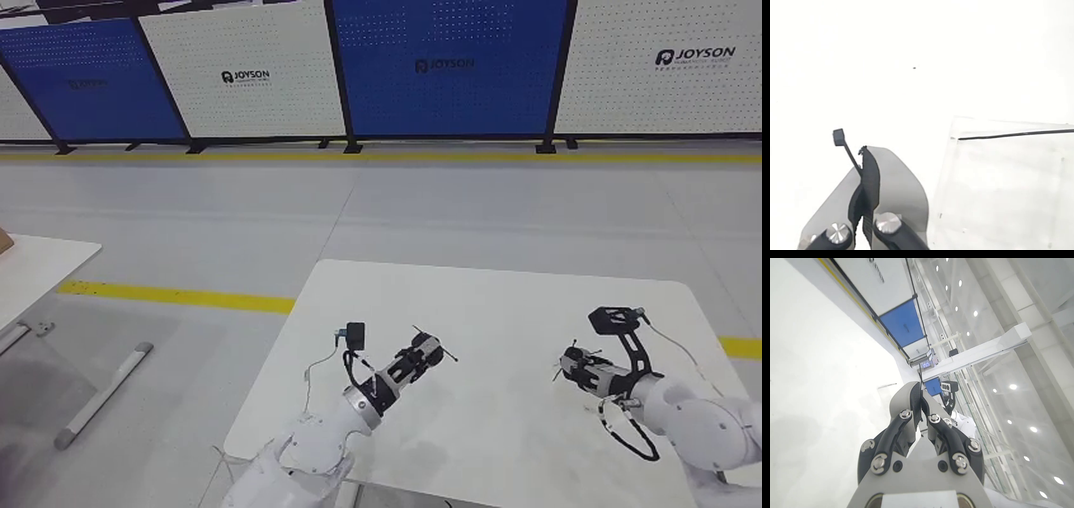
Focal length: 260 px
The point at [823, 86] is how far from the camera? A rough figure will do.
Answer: 32 cm
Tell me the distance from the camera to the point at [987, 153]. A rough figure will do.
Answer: 25 cm
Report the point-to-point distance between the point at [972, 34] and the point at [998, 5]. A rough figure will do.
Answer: 4 cm
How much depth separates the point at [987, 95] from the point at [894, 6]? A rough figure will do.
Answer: 7 cm
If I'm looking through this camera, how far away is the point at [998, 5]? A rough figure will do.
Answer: 31 cm
